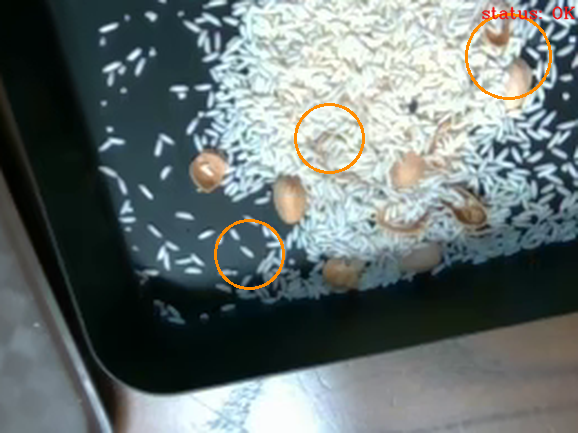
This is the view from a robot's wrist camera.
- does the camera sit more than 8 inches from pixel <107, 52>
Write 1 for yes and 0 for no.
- 1
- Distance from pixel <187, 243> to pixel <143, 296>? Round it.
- 1 inch.
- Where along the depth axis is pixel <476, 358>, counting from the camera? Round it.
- 11 inches.
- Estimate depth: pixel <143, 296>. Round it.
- 11 inches.
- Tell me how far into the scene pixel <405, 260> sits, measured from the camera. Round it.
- 11 inches.
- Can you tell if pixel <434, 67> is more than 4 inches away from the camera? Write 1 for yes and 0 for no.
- 1
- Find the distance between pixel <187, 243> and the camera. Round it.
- 11 inches.
